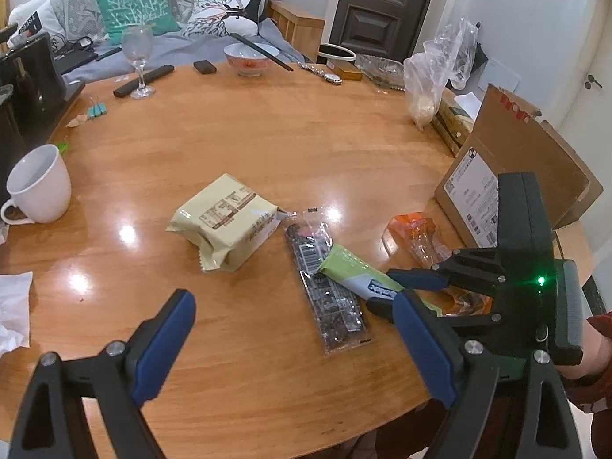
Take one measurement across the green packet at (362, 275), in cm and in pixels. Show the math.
True size ≈ 2.7 cm
Opposite edges: (352, 291), (369, 265)
Size in the image = √((369 − 352)² + (291 − 265)²) = 31 px
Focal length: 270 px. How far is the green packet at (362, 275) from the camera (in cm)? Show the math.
Depth = focal length × true size / size in the image = 270 × 2.7 / 31 = 23.5 cm
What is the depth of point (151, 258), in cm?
22.8
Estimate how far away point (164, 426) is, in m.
0.138
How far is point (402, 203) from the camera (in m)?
0.332
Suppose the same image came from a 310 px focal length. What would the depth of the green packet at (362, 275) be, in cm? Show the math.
Depth = focal length × true size / size in the image = 310 × 2.7 / 31 = 27.0 cm
